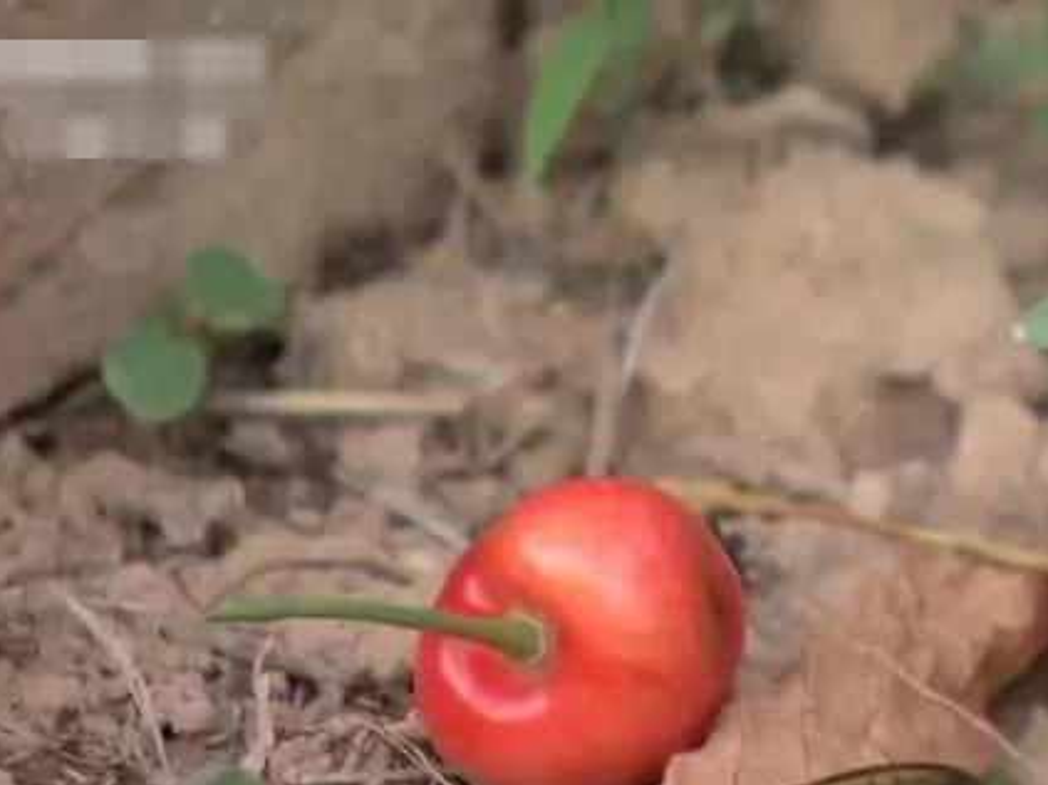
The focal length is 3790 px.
Of the green cherry stem @ [414, 617] and the green leaf @ [563, 90], the camera is closer to the green cherry stem.
The real-world distance between the red cherry @ [600, 647] and the small green plant @ [189, 335] is approximately 58 millimeters.
